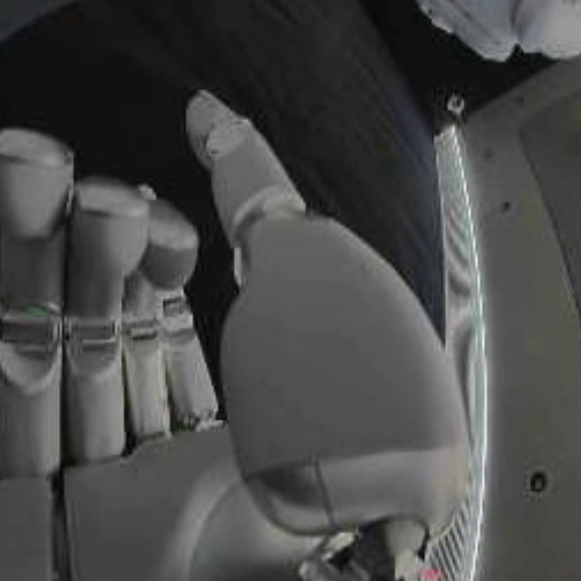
Point (370,106) vs point (281,76): how much deeper into the scene is the first? A rough figure will do.
0.5 m.
Report the depth value at point (239,86). A rough figure will do.
1.0 m.
how far point (451,113) from point (377,102)
A rough figure will do.
1.1 m.
Point (343,166) is how far from the camera? A rough figure will do.
1.3 m.
